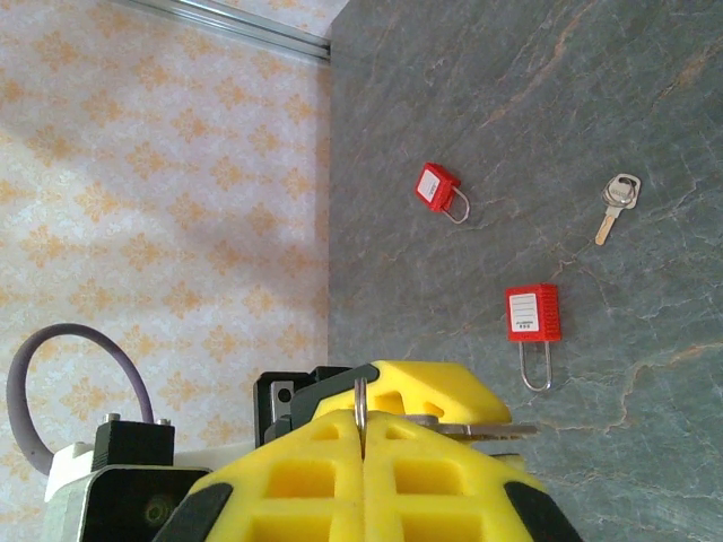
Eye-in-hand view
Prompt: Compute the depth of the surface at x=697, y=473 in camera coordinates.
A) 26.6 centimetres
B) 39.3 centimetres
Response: A

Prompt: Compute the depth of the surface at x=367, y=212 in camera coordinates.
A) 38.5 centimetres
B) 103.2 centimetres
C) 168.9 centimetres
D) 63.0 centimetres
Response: D

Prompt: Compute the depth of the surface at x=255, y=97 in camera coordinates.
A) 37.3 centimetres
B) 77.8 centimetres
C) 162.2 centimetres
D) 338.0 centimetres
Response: B

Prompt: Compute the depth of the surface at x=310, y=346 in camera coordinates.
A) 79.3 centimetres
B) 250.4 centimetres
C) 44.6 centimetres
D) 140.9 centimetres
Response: A

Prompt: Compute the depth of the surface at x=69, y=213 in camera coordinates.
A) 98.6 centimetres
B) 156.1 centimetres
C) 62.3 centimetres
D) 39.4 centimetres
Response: C

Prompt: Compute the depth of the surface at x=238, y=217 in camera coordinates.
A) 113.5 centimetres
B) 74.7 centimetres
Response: B

